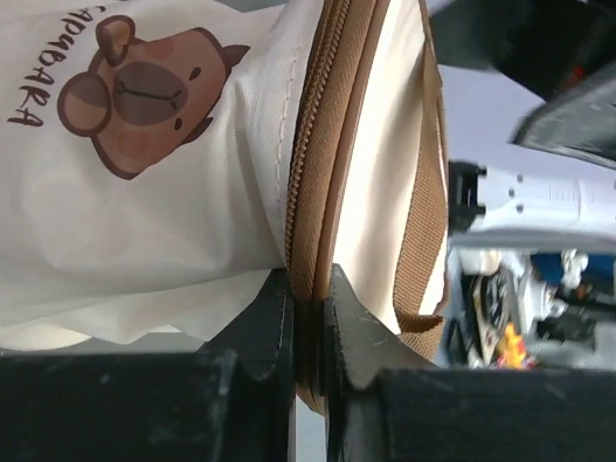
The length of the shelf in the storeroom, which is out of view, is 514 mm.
Judging from the image, how far is the spot at pixel <0, 187> from the bear logo at pixel <145, 98>? -> 2.2 in
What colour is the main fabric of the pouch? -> The pouch's main fabric is cream or off-white.
Depth of the spot at pixel <250, 179> from the viewer? -> 4.9 in
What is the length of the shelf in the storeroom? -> The shelf in the storeroom is 514 mm long.
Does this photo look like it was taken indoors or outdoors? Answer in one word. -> Indoors
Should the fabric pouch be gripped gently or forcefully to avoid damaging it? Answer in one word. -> Gently
